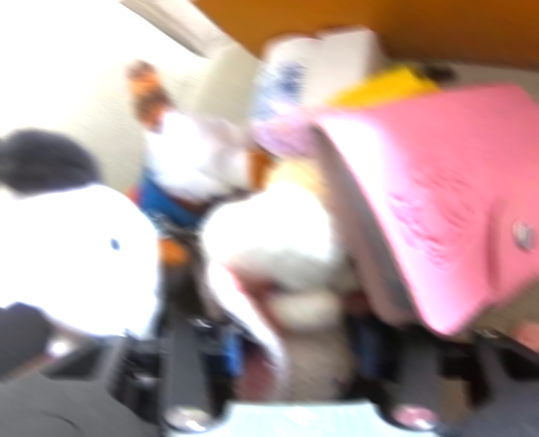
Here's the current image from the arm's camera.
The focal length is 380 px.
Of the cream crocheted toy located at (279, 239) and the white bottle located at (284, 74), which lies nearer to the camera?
The cream crocheted toy.
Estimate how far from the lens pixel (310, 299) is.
About 10.2 cm.
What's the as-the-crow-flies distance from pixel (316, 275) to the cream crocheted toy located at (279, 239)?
About 1.4 cm.
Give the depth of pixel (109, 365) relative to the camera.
About 7.2 cm.
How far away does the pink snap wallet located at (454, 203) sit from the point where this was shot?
About 9.1 cm.
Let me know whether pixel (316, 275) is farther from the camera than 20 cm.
No.
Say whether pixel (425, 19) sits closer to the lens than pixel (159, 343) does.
No.
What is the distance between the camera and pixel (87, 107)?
About 30.1 cm.
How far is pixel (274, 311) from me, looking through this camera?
About 10.5 cm.
